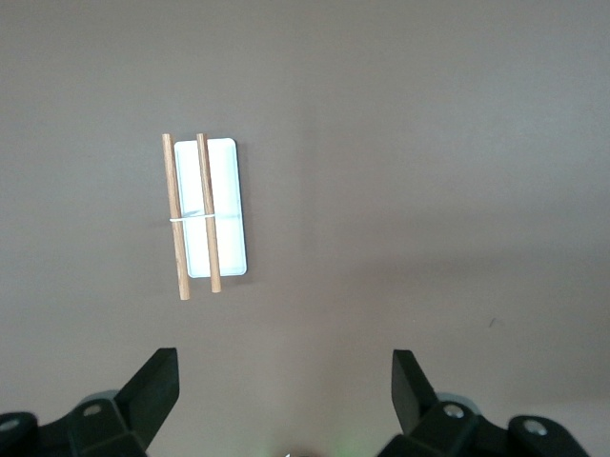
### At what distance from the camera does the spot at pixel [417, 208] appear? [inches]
Depth: 26.1 in.

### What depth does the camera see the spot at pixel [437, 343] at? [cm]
The depth is 69.5 cm.

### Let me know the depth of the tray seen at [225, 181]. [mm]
Looks like 641 mm.

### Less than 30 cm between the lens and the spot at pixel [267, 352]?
No

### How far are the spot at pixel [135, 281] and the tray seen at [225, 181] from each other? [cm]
The distance is about 25.4 cm.

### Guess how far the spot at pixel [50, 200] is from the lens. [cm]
The spot at pixel [50, 200] sits about 66.1 cm away.

